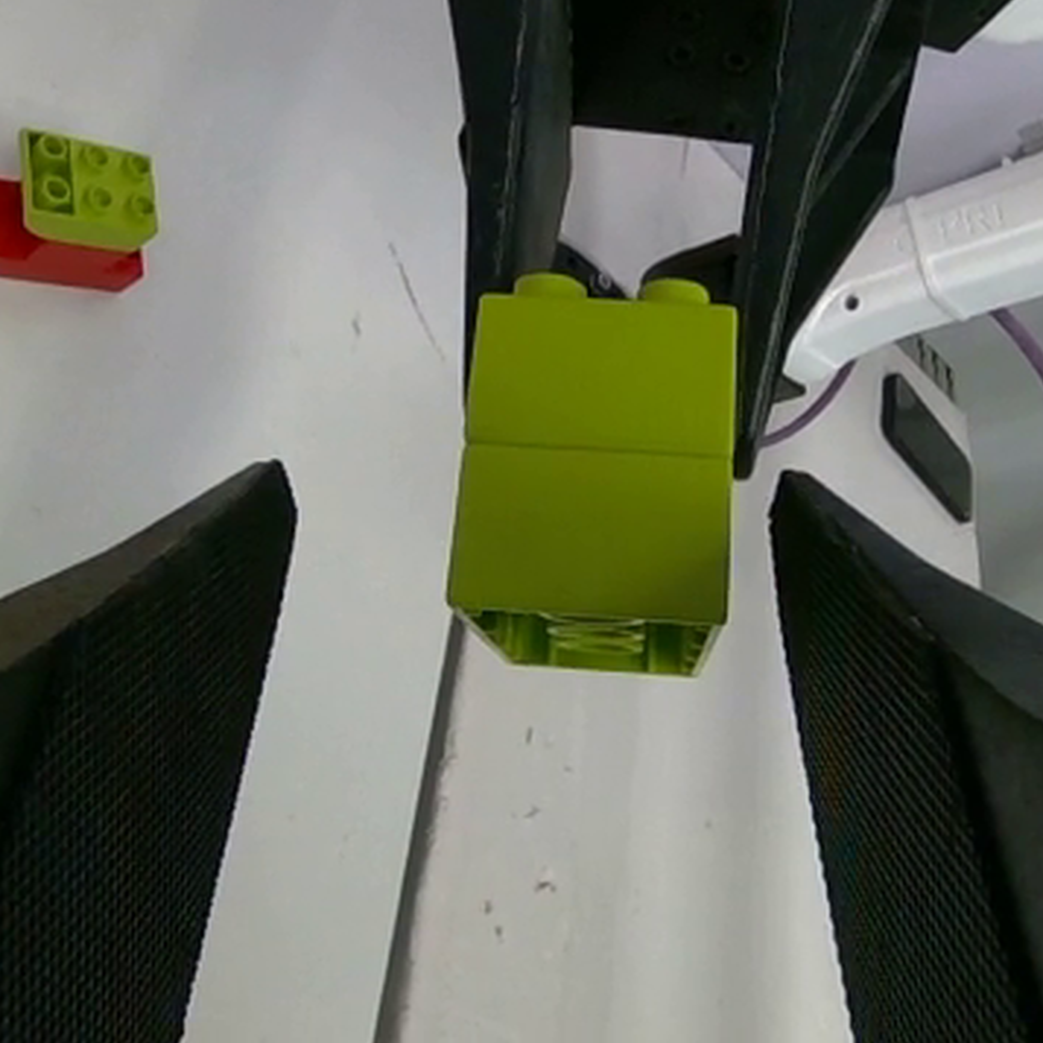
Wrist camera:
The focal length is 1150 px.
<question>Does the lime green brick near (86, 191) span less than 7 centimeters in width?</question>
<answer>yes</answer>
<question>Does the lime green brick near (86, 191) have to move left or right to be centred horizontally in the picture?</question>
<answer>right</answer>
